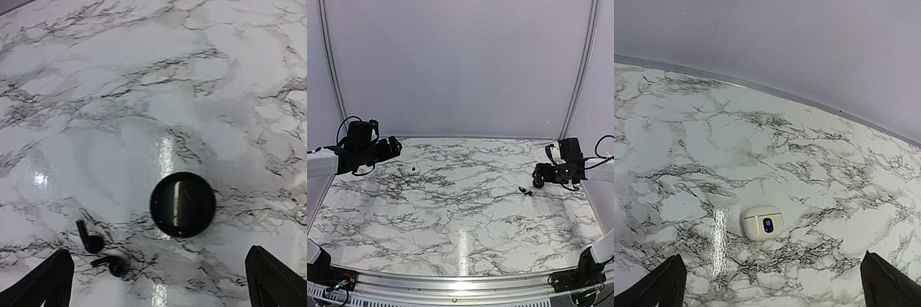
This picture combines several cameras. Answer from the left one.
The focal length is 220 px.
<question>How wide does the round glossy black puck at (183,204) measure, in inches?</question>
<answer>1.9 in</answer>
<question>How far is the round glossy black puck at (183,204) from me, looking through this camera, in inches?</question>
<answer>6.0 in</answer>
